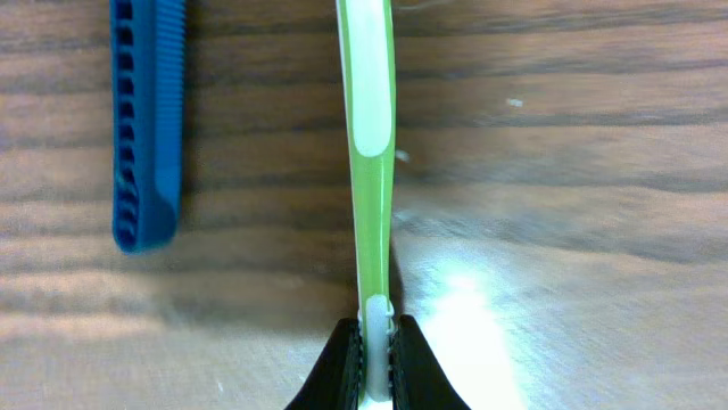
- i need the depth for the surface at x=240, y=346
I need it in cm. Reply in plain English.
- I'd say 10.1 cm.
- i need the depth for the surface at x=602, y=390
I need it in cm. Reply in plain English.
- I'd say 11.0 cm.
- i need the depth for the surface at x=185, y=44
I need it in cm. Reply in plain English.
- I'd say 7.6 cm.
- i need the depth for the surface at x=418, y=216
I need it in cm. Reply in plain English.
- I'd say 9.0 cm.
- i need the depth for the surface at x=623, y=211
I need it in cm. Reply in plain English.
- I'd say 9.1 cm.
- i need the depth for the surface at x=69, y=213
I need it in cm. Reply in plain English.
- I'd say 8.7 cm.
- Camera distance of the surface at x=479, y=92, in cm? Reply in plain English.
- Approximately 8.0 cm.
